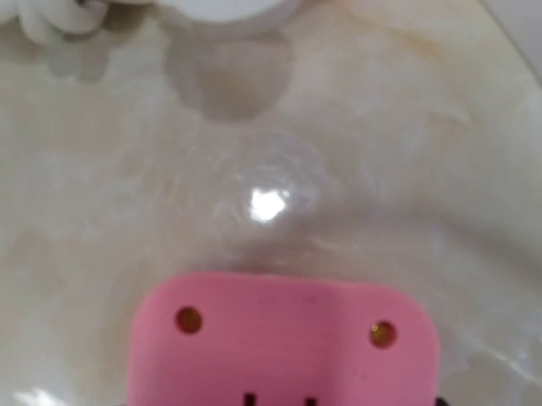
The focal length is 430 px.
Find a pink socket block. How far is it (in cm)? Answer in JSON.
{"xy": [281, 342], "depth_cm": 8.1}
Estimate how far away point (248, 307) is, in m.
0.083
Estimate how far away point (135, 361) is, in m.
0.084
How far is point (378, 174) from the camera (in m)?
0.108
